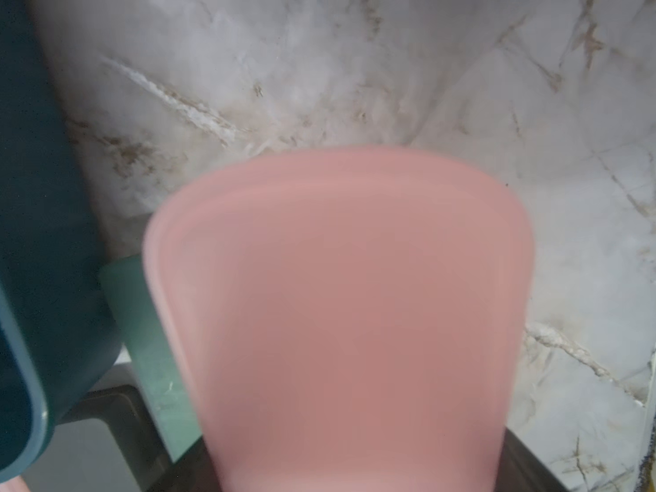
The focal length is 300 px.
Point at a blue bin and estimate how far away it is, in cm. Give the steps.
Position in the image: (30, 342)
Endpoints: (30, 23), (30, 463)
Apparent size = 463 - 23 = 440 px
Physical size ≈ 17.8 cm
Distance from the camera = focal length * physical size / apparent size = 300 * 17.8 / 440 = 12.1 cm
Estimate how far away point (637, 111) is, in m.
0.155
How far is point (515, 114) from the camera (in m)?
0.155
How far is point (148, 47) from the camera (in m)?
0.145
